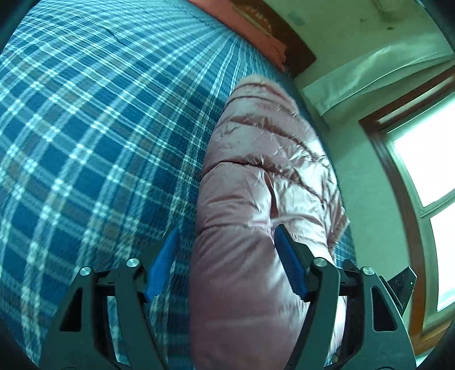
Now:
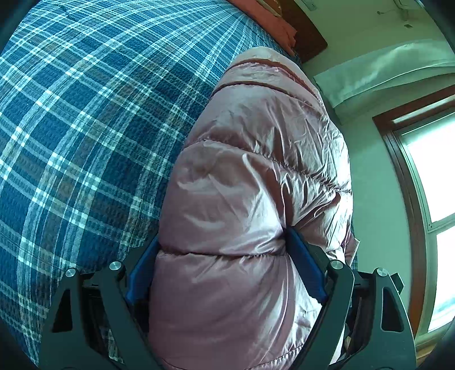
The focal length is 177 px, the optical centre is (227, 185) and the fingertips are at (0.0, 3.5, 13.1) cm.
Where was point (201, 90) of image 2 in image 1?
[214, 107]
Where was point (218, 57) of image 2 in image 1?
[223, 80]
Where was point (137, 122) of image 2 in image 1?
[174, 136]
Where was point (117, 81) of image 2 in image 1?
[159, 102]
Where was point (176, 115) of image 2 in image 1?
[199, 127]
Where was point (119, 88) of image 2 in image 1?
[161, 109]
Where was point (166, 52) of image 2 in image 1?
[191, 77]
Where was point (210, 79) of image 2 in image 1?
[219, 98]
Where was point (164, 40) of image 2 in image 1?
[187, 68]
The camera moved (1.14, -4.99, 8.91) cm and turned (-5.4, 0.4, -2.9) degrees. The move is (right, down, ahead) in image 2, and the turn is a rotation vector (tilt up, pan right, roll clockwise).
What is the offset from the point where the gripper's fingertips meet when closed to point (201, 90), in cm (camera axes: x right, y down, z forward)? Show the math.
Match in image 1: (214, 107)
Lens distortion: too large to triangulate
Depth by eye: about 18.0 cm
Right of the camera: about -3.0 cm
Down from the camera: about -10.8 cm
From the fingertips = (right, down, depth) - fingertips = (-3.0, -10.8, 18.0) - (0.0, 3.5, 13.1) = (-3.0, -14.3, 4.9) cm
Between the fingers? no
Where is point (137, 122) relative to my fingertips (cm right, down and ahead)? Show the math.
Match in image 1: (174, 136)
Lens distortion: too large to triangulate
Depth by eye: about 12.1 cm
Right of the camera: about -7.2 cm
Down from the camera: about -5.0 cm
From the fingertips = (right, down, depth) - fingertips = (-7.2, -5.0, 12.1) - (0.0, 3.5, 13.1) = (-7.2, -8.5, -1.0) cm
Between the fingers? no
